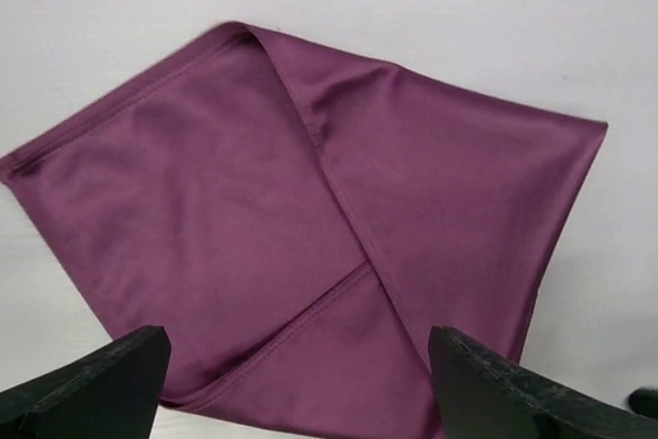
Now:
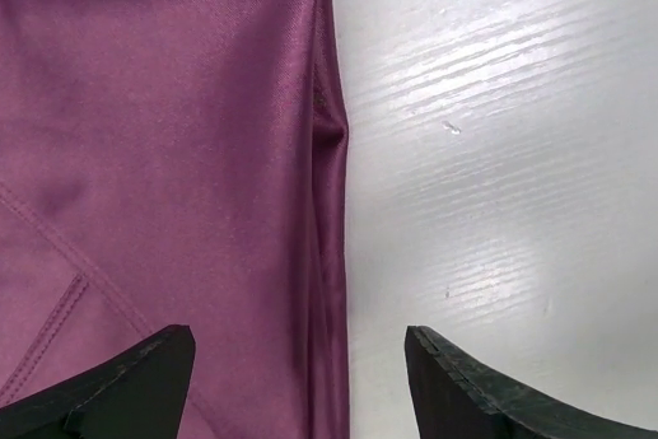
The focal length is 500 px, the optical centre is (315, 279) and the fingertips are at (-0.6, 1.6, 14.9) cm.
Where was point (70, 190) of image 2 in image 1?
[386, 203]
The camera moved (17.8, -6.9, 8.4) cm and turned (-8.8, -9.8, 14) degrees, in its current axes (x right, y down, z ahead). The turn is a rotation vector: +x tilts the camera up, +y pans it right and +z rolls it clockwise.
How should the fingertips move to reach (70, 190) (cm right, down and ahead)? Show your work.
Same point in image 1: (386, 203)
Lens distortion: small
With the camera's turn undone = (386, 203) rotated by (8.8, 9.8, -14) degrees = (448, 91)
Disparity in x = 448 - 70 = 378 px
Pixels from centre = 448 - 315 = 133 px
Depth = (focal length × move right - pixels from centre × move ahead) / disparity = (500 × 17.8 - 133 × 8.4) / 378 = (8900 - 1117.2) / 378 = 7782.8 / 378 = 20.6 cm
Right of the camera = (x - centre x) × depth / focal length = (70 - 315) × 20.6 / 500 = -10.1 cm
Down from the camera = (y - centre y) × depth / focal length = (190 - 279) × 20.6 / 500 = -3.7 cm
Offset = (right, down, depth) - fingertips = (-10.1, -3.7, 20.6) - (-0.6, 1.6, 14.9) = (-9.5, -5.3, 5.7) cm
Is that point where the fingertips would close? no
